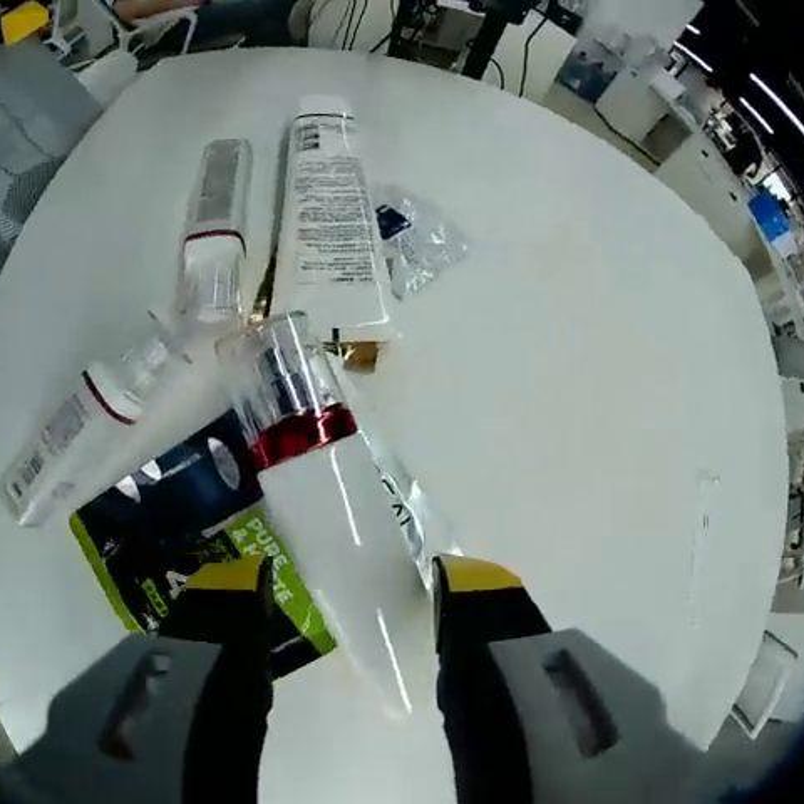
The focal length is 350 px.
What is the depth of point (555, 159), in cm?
24.3
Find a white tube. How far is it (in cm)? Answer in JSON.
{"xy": [332, 277], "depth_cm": 15.4}
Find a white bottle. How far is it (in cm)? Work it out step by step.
Position in the image: (324, 494)
Edges: (285, 539), (385, 494)
Span in pixels = √((385 - 285)² + (539 - 494)²) = 110 px
Physical span ≈ 3.8 cm
Distance = focal length · physical span / span in pixels = 350 · 3.8 / 110 = 12.1 cm
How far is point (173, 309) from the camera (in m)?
0.156
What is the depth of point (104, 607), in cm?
11.8
